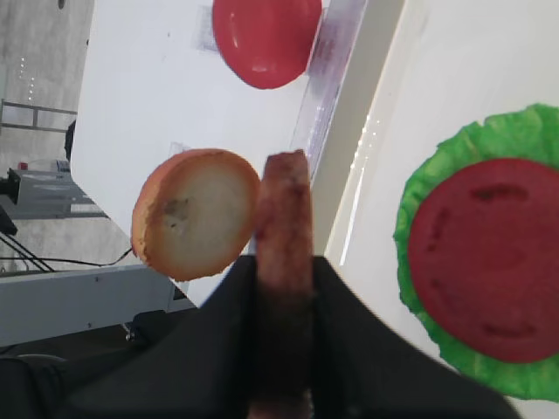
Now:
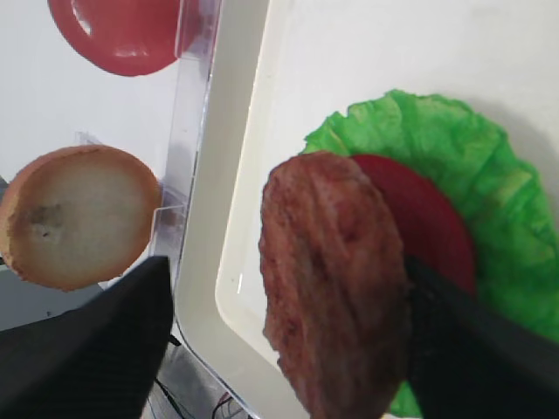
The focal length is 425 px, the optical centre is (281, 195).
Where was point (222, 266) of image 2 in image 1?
hidden
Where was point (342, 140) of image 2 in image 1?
[476, 147]
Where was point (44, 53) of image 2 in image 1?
[143, 73]
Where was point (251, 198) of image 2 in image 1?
[360, 204]
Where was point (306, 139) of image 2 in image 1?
[438, 146]
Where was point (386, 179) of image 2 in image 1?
[530, 179]
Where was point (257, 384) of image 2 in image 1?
hidden
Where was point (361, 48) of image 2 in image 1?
[488, 71]
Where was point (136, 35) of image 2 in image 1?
[273, 55]
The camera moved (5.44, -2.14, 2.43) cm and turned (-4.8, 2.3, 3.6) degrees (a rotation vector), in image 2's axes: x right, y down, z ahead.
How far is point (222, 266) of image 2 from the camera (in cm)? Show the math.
In image 1: hidden, so can't triangulate
Depth ≈ 26.5 cm
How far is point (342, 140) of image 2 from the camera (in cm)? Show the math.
In image 1: (476, 147)
Lens distortion: small
Corrected for the turn = (476, 147) rotated by (4.8, -2.3, -3.6) degrees = (454, 100)
Shift in x = 454 − 342 = 112 px
Pixels from centre = 454 − 281 = 173 px
Depth = (focal length × move right − pixels from centre × move ahead) ÷ shift = (425 × 5.44 − 173 × 2.43) ÷ 112 = (2312 − 420.39) ÷ 112 = 1891.61 ÷ 112 = 16.9 cm
